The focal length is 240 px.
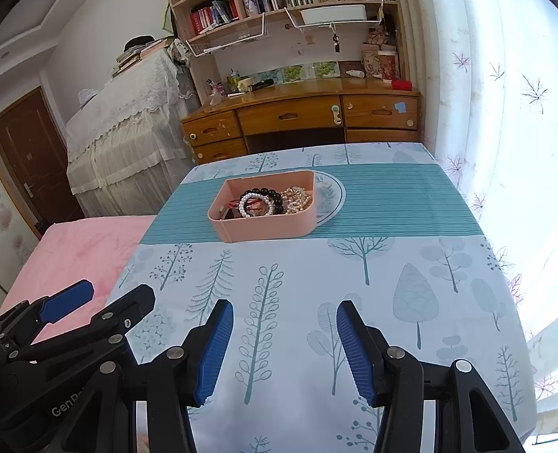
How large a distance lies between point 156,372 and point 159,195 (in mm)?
1601

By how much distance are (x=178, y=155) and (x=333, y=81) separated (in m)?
0.970

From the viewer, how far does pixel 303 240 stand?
36.6 cm

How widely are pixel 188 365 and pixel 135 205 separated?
1815mm

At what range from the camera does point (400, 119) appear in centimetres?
88.0

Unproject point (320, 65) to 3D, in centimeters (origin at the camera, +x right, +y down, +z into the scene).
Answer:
(24.8, -102.2, 125.7)

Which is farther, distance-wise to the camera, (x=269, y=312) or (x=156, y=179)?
(x=156, y=179)

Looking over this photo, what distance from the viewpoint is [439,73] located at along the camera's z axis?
0.540 m

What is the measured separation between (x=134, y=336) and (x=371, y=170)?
1.775 ft

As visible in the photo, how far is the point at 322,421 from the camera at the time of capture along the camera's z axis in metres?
0.172

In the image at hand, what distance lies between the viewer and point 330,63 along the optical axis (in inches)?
48.33

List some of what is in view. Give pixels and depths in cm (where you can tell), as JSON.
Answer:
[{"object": "white plate", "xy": [333, 198], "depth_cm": 43.1}, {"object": "white pearl bracelet", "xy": [248, 204]}, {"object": "black bead bracelet", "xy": [270, 194]}, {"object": "pink tray", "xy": [270, 229], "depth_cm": 36.9}]

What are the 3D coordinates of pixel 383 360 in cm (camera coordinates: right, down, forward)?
(3.6, 4.5, 6.7)

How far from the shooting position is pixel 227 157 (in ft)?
4.210

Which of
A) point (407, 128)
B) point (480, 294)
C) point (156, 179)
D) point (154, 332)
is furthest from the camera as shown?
point (156, 179)

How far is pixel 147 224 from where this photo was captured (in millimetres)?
783

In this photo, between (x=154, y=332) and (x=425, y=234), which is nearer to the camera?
(x=154, y=332)

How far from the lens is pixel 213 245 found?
1.332 feet
